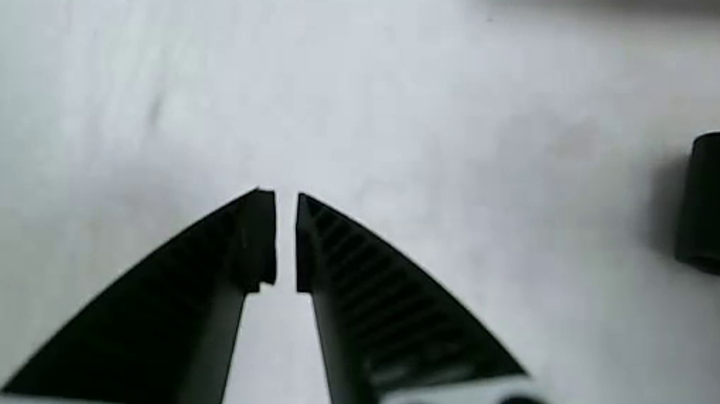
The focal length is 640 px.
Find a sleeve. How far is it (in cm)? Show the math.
Pixel: (719, 204)
Edge pixels: (715, 132), (715, 274)
Apparent size = 274 - 132 = 142 px
Actual size ~ 3.6 cm
Depth = focal length * actual size / apparent size = 640 * 3.6 / 142 = 16.2 cm
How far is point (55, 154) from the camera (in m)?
0.193
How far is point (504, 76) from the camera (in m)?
0.193
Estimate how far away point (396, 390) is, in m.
0.079
